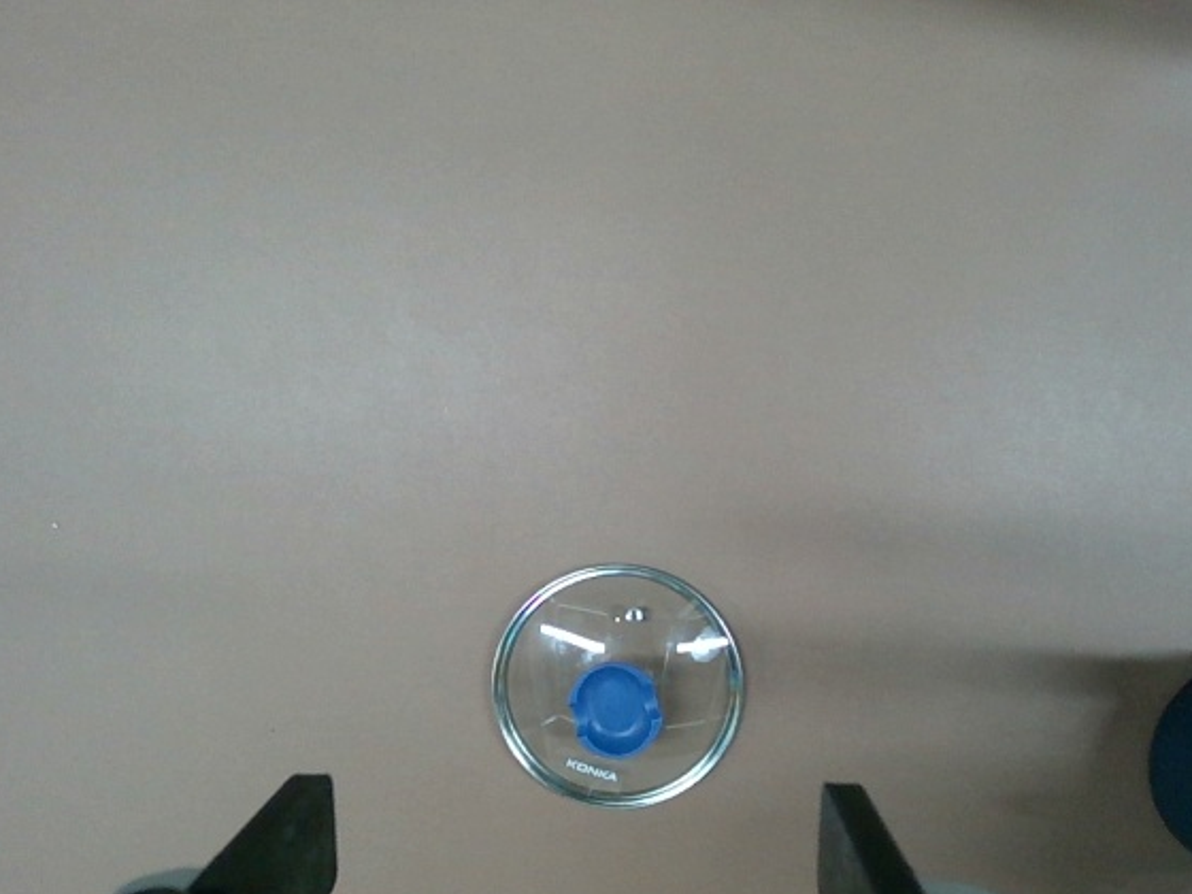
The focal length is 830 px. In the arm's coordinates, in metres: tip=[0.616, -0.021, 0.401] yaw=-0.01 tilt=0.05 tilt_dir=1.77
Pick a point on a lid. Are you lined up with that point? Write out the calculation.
Lid: at (616, 684)
Where the gripper would land: (622, 583)
Offset right in the image ≈ -0.004 m
Offset up in the image ≈ -0.059 m
Image right, in the arm's axes = (cos(yaw), sin(yaw)) = (cos(-0.01), sin(-0.01)) = (1.000, -0.010)
Image up, in the arm's axes = (-sin(yaw), cos(yaw)) = (0.010, 1.000)
Move = offset right × image right + offset up × image up = -0.004 × (1.000, -0.010) + (-0.059) × (0.010, 1.000) = (-0.005, -0.059) m
Target = tip + move = (0.616, -0.021) + (-0.005, -0.059) = (0.611, -0.080) m
Length of the move = √((-0.005)² + (-0.059)²) = 0.059 m
Lined up (within 0.02 m)? 0.059 ≥ 0.02, so no
